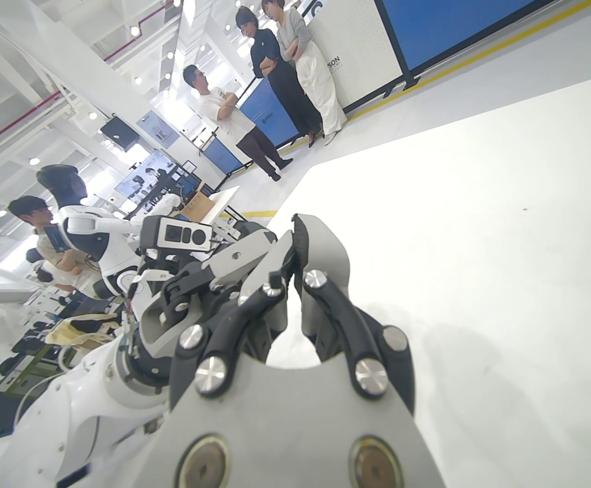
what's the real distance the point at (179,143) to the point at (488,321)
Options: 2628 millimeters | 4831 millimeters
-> 4831 millimeters
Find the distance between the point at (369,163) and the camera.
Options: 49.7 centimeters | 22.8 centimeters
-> 49.7 centimeters
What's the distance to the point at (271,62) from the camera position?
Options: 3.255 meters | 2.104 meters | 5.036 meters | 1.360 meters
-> 2.104 meters
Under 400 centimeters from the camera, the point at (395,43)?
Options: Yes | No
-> Yes
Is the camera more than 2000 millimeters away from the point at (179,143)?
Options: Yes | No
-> Yes
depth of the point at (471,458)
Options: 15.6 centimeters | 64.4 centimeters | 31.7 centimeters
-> 15.6 centimeters
